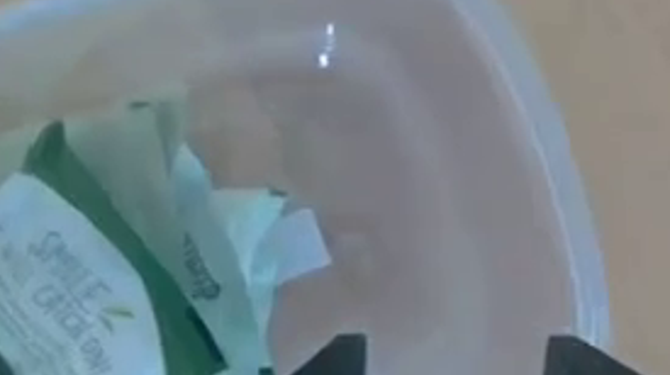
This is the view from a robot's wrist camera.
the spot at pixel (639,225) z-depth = 18 centimeters
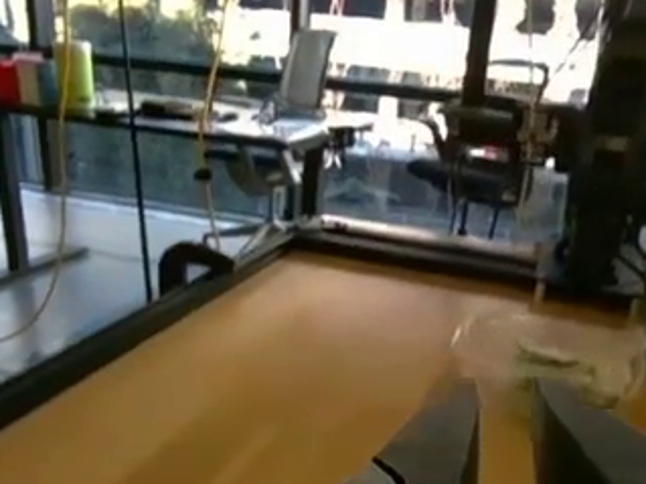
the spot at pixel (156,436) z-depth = 44 centimeters
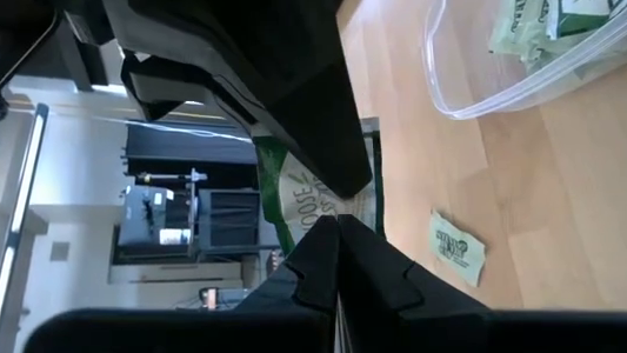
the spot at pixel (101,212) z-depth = 379 centimeters
